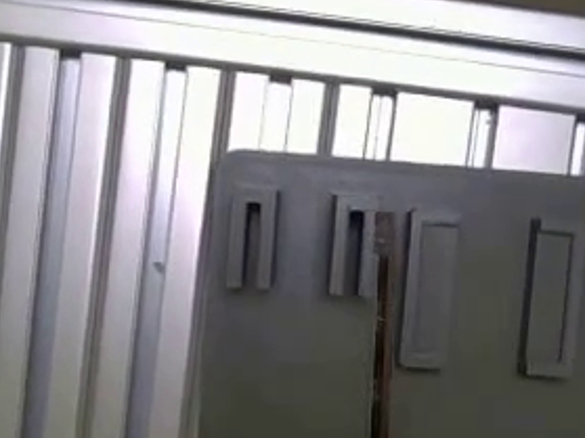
1. I want to know how far the surface at (311, 315) is from the camera. (in inches) Answer in JSON.
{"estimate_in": 12.2}
2. Estimate depth: the surface at (242, 105). (in inches) Answer in JSON.
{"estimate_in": 12.5}
3. how far away is the surface at (510, 302) from the camera in this shot
(in inches) Answer in JSON.
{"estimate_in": 12.2}
4. Where along the depth axis is the surface at (351, 273), counting from the camera in inches? Answer in JSON.
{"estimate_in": 12.0}
5. So how far is the surface at (370, 116) from the surface at (357, 212) in inches? Answer in JSON.
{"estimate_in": 1.6}
